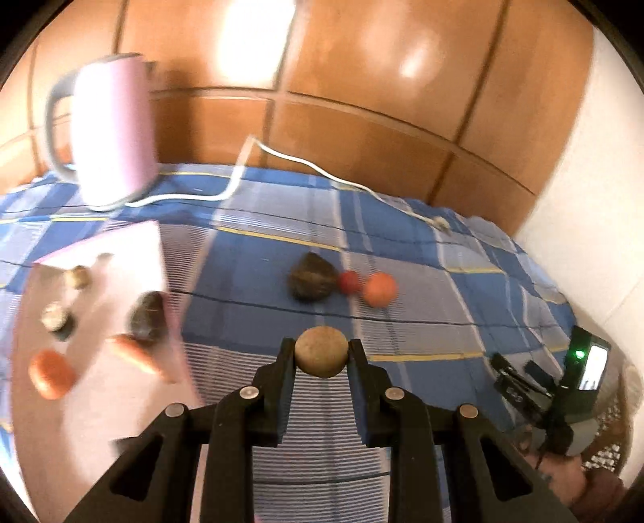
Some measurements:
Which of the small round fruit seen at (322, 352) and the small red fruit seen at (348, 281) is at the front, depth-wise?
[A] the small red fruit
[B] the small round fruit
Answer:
B
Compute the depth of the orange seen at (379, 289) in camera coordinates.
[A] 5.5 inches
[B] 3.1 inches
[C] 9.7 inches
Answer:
C
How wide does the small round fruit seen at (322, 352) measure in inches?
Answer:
0.9 inches
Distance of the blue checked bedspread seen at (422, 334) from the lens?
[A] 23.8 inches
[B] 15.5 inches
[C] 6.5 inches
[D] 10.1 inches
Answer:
D
